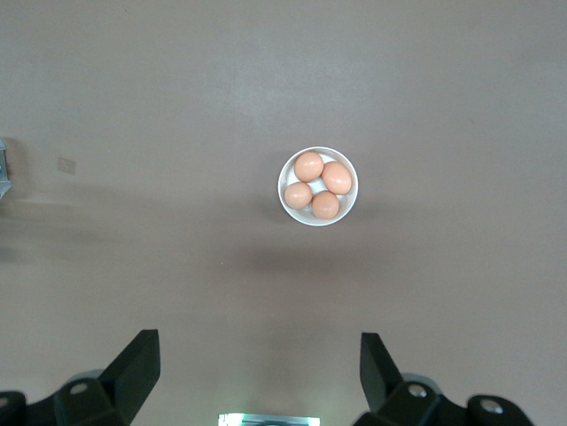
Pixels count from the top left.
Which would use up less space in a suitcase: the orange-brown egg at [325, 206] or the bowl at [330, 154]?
the orange-brown egg
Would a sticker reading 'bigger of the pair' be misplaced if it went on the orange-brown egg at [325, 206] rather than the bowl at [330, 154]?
yes
